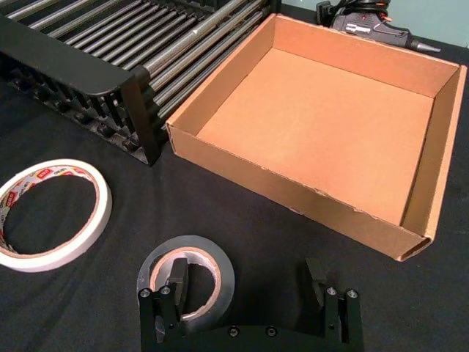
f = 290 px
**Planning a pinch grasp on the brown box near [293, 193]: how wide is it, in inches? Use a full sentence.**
For the brown box near [293, 193], the width is 8.0 inches.

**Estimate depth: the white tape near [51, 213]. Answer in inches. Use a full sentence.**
The white tape near [51, 213] appears at a camera distance of 9.0 inches.

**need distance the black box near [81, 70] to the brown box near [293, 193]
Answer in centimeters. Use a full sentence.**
A straight line from the black box near [81, 70] to the brown box near [293, 193] would be 16.7 centimeters long.

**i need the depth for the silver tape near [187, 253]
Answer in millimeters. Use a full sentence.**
The distance from the camera to the silver tape near [187, 253] is 193 millimeters.

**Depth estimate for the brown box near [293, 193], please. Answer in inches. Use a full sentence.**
The brown box near [293, 193] has a depth from the camera of 8.2 inches.

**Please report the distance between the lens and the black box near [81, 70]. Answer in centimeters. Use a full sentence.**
Along the camera's viewing axis, the black box near [81, 70] is 18.9 centimeters out.

